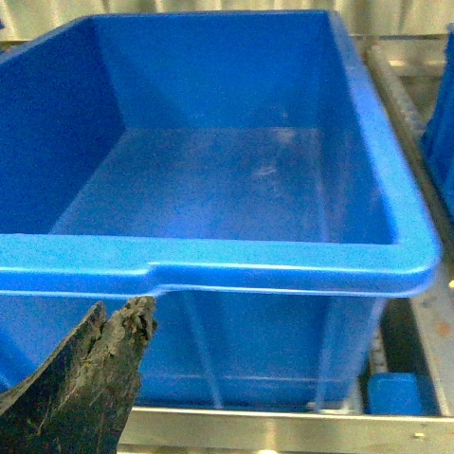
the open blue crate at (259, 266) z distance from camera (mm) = 146
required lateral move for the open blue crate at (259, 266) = left
